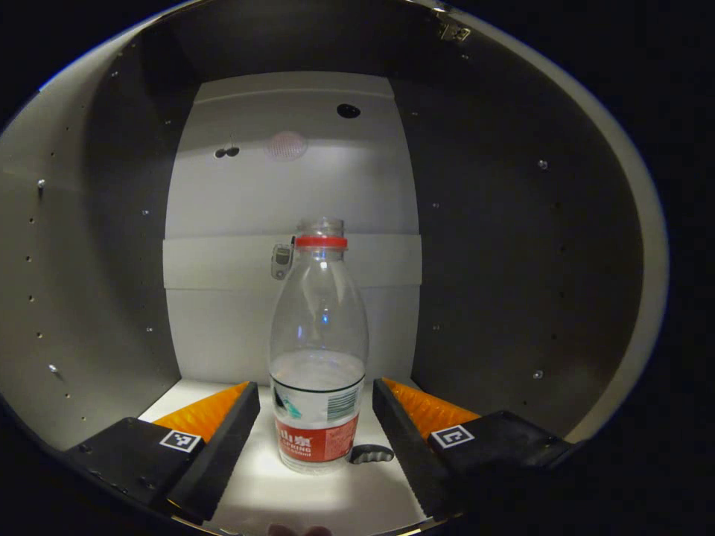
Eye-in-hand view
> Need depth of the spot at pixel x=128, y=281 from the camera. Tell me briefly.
6.6 inches from the camera.
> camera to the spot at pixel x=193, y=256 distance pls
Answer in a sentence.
That's 9.9 inches.
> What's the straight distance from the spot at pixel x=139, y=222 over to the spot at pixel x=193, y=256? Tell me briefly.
About 3.5 inches apart.
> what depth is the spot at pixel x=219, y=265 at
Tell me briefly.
Close to 10.3 inches.
